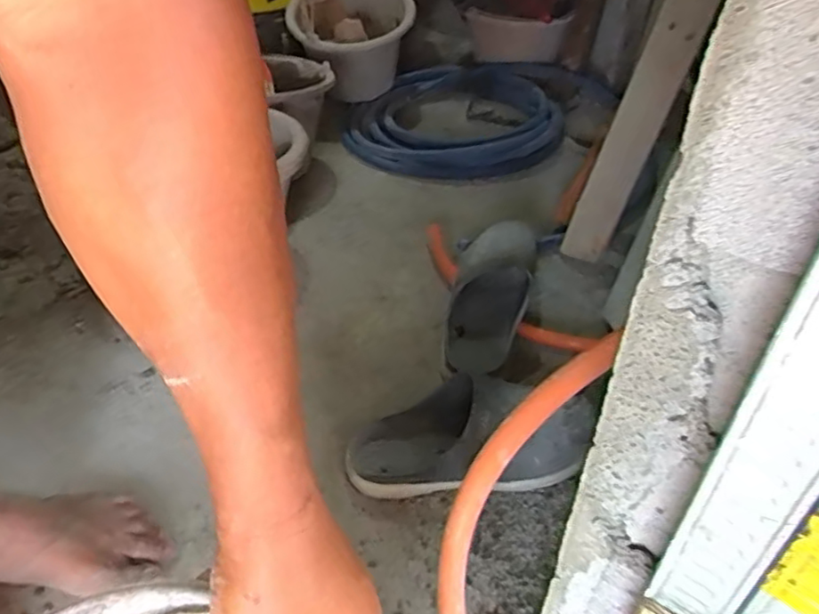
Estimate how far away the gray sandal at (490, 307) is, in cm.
78.3
